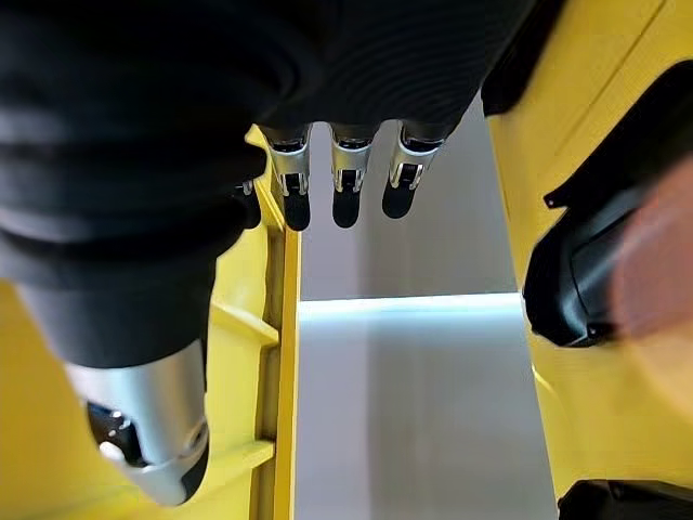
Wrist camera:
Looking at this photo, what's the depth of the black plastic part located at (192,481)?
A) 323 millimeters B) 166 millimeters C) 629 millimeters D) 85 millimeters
D) 85 millimeters
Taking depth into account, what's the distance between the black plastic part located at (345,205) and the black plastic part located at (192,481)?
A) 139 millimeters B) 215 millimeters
A) 139 millimeters
